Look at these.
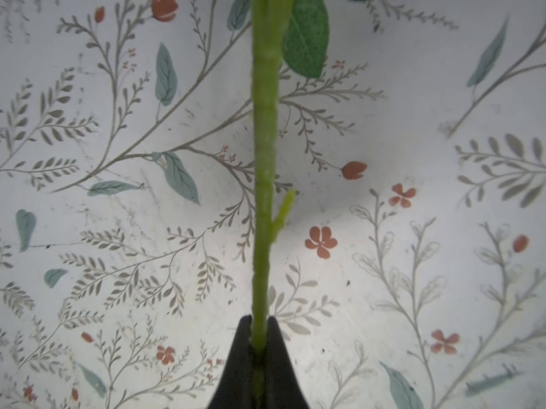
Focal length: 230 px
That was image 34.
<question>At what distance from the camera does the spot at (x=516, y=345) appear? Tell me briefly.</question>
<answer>12.2 cm.</answer>
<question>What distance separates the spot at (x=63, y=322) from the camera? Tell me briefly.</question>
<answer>I'd say 16.4 cm.</answer>
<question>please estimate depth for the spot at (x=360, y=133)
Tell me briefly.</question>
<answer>I'd say 11.8 cm.</answer>
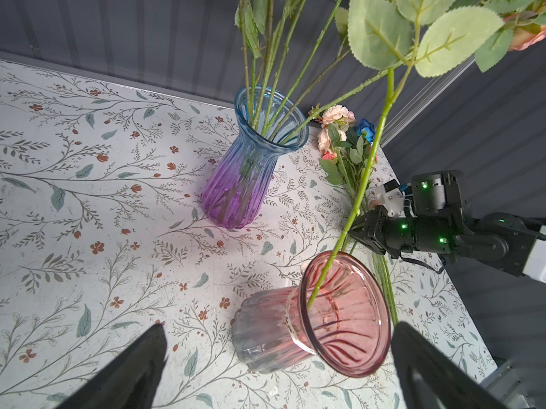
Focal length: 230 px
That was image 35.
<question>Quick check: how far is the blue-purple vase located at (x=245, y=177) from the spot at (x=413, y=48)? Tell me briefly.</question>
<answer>Around 22.9 cm, point to point.</answer>
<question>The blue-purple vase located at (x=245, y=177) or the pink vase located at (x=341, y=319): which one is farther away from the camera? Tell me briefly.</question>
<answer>The blue-purple vase is more distant.</answer>
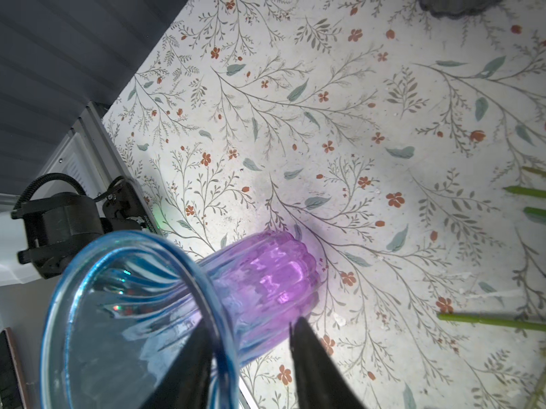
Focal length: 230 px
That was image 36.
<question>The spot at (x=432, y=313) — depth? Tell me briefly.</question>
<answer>Estimated at 24.2 cm.</answer>
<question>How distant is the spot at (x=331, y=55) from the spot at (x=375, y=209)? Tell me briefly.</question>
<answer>They're about 19.2 cm apart.</answer>
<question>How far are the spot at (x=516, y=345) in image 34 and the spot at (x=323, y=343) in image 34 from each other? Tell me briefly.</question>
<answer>Best guess: 9.2 cm.</answer>
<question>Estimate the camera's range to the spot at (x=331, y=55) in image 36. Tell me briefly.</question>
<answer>29.8 cm from the camera.</answer>
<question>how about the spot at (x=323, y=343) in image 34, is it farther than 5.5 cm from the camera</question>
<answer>yes</answer>
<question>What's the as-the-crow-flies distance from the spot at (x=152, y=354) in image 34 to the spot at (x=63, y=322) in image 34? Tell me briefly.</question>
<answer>They're about 7.6 cm apart.</answer>
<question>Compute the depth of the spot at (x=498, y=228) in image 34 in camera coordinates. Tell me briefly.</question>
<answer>The camera is 11.6 cm from the spot at (x=498, y=228) in image 34.</answer>
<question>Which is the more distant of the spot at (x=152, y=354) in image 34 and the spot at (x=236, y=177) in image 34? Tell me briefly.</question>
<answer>The spot at (x=152, y=354) in image 34 is the more distant one.</answer>
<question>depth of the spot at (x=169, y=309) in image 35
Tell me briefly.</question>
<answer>The camera is 33.4 cm from the spot at (x=169, y=309) in image 35.</answer>
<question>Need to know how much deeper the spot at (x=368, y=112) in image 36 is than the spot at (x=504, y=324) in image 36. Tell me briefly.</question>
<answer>by 5.9 cm</answer>
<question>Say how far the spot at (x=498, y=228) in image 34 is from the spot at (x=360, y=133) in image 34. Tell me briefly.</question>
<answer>The distance is about 7.7 cm.</answer>
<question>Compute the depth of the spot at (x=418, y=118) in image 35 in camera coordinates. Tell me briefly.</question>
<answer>It's about 79.5 cm away.</answer>
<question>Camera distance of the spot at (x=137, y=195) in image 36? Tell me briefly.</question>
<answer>It's about 38.0 cm away.</answer>
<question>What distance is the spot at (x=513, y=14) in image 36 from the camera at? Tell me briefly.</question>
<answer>That's 24.6 cm.</answer>
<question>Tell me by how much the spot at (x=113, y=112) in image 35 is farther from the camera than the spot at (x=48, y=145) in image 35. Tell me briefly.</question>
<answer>Roughly 7.6 cm farther from the camera.</answer>
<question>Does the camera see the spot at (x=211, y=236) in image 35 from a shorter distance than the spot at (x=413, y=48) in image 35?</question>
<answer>no</answer>
